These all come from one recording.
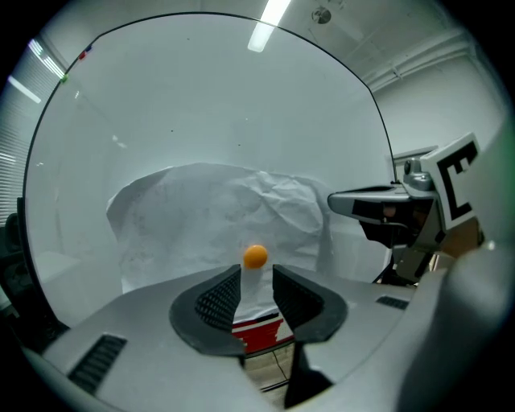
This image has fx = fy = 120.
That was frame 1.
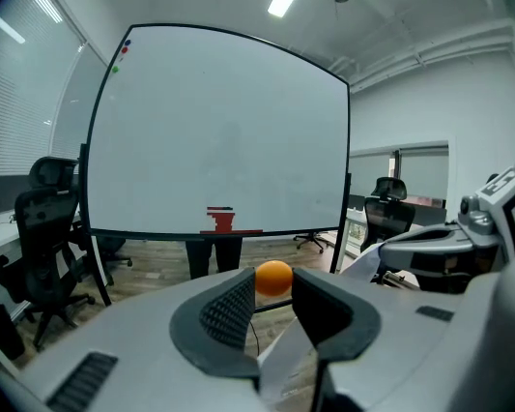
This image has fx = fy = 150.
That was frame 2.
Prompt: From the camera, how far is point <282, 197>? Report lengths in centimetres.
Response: 61.0 centimeters.

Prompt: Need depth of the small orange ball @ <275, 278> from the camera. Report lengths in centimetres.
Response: 11.3 centimeters.

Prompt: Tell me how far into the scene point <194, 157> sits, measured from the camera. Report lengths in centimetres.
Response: 48.0 centimeters.

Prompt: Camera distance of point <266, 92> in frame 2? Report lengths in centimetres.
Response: 50.3 centimeters.

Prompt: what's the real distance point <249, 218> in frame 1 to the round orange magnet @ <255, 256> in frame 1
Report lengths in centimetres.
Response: 4.6 centimeters.

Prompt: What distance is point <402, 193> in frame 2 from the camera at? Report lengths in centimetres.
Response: 86.1 centimeters.

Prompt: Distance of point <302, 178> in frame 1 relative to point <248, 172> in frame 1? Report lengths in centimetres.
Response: 8.0 centimeters.

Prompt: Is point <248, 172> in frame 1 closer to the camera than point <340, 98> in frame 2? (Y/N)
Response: Y.

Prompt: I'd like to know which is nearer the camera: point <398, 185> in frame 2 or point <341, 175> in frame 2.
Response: Point <341, 175> in frame 2.

